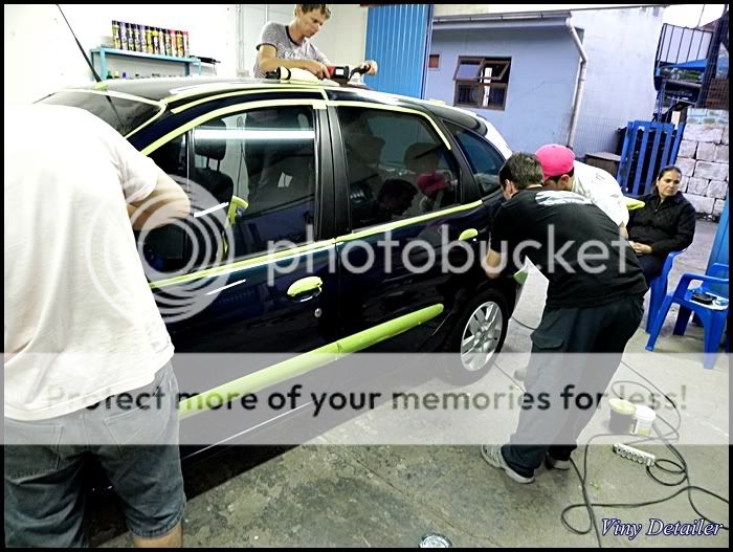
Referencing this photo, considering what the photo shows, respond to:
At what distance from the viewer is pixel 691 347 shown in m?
3.80

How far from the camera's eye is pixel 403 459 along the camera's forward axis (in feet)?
7.80

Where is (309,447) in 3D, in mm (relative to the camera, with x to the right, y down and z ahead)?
(-277, 832, 2393)

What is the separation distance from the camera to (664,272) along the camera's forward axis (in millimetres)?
3812

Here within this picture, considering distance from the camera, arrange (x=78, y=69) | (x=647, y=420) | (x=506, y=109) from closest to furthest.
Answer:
(x=647, y=420) → (x=78, y=69) → (x=506, y=109)

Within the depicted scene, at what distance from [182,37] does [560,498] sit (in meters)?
5.36

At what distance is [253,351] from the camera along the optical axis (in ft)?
6.22

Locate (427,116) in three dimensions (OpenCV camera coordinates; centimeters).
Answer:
(33, -85, 262)

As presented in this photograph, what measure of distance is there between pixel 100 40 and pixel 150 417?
4.88 metres

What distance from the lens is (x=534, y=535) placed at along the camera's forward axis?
2010 millimetres

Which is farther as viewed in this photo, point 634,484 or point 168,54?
point 168,54

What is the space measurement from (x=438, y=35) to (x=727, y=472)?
481 inches

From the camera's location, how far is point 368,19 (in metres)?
6.33

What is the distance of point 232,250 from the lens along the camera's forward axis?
1832mm

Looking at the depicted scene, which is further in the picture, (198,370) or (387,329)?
(387,329)

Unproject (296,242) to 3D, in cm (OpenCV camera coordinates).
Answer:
(-28, -13, 198)

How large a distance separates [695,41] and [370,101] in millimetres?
16273

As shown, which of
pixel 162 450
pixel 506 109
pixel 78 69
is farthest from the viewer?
pixel 506 109

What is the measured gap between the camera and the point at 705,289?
378cm

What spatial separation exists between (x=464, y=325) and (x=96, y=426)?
2.05m

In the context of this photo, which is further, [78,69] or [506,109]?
[506,109]

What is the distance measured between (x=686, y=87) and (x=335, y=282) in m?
15.3

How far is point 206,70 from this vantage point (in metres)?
5.54
